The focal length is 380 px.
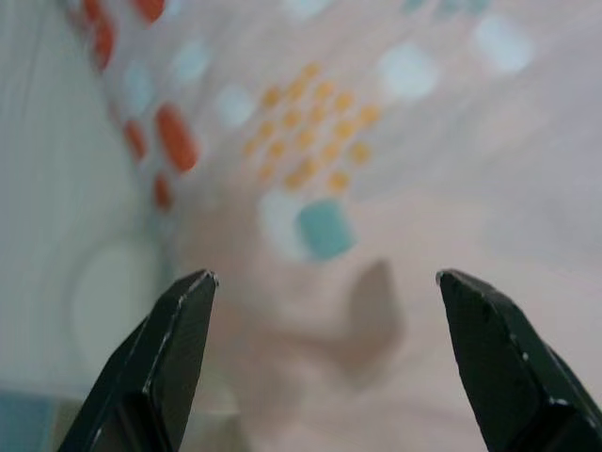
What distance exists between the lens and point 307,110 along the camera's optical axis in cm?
17.0

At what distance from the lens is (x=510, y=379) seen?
75 mm

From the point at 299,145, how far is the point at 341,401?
0.108 meters

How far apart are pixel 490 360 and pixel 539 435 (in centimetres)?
1.7

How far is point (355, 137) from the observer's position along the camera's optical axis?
6.58 inches

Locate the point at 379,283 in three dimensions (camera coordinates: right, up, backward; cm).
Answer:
(3.1, -2.4, -15.6)

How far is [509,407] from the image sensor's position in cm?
7.5

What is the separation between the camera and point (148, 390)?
0.218ft

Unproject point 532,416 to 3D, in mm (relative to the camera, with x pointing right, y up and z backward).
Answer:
(40, -34, -67)

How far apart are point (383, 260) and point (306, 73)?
0.297ft

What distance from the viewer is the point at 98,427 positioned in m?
0.061

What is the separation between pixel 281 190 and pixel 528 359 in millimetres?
115

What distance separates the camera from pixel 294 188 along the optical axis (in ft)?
0.541

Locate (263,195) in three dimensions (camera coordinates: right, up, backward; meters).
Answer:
(-0.017, 0.013, -0.169)

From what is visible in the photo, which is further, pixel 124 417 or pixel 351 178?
pixel 351 178

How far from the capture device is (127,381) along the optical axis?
0.068m

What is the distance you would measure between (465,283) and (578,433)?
39 mm

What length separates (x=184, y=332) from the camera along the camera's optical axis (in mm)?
84

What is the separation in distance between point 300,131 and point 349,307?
0.078 meters

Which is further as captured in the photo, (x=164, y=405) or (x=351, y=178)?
(x=351, y=178)
